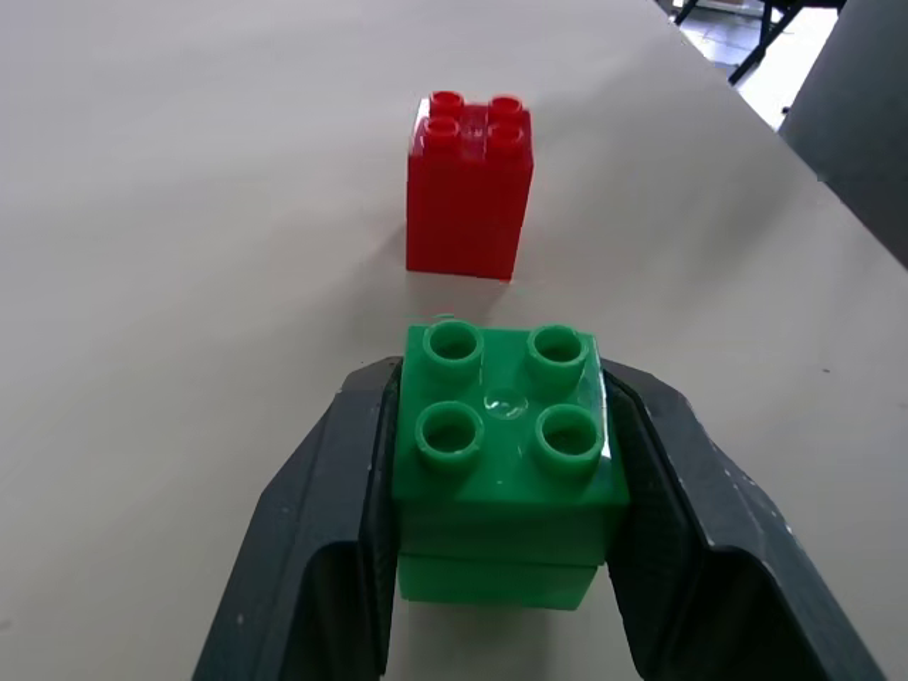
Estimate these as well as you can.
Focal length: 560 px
Operator: Is the green cube at 505,454 farther from the camera than the red cube at 468,180, or is it the other way around?
Robot: red cube
Operator: I'd like to know the width of the red cube at 468,180. (Unit: centimetres)
Robot: 3.2
Operator: Could you tell me how long the red cube at 468,180 is in the real world in centimetres?
Robot: 4.9
